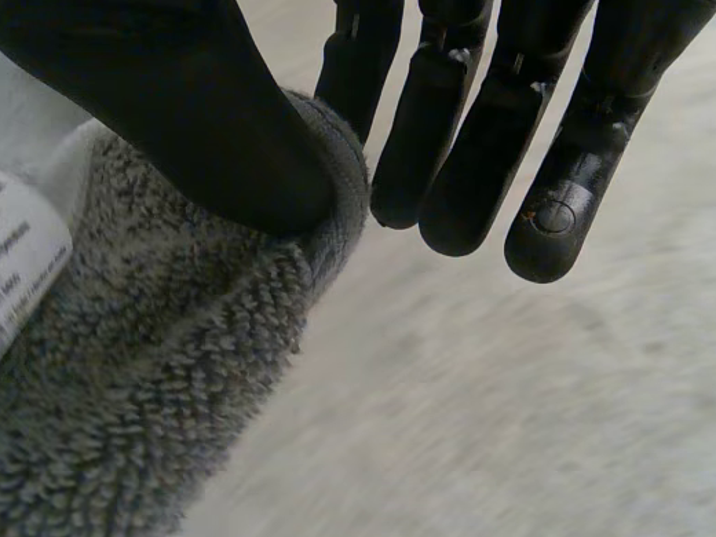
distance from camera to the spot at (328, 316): 0.579 m
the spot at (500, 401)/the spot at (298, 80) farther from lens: The spot at (298, 80)
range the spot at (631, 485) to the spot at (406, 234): 0.338 m
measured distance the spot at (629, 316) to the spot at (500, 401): 0.166 m
